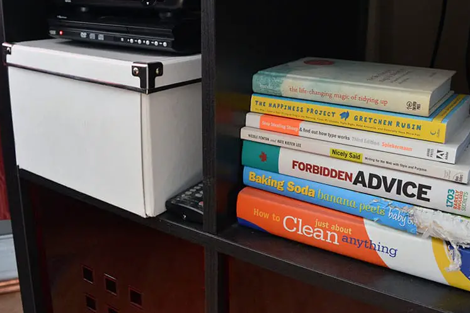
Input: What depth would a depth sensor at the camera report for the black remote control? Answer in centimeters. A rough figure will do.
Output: 84 cm.
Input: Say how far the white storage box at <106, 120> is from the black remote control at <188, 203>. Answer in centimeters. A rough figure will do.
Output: 14 cm.
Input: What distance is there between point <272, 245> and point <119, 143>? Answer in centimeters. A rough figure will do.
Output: 22 cm.
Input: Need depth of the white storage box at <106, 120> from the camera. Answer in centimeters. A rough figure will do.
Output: 85 cm.
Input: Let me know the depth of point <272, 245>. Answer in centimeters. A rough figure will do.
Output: 79 cm.
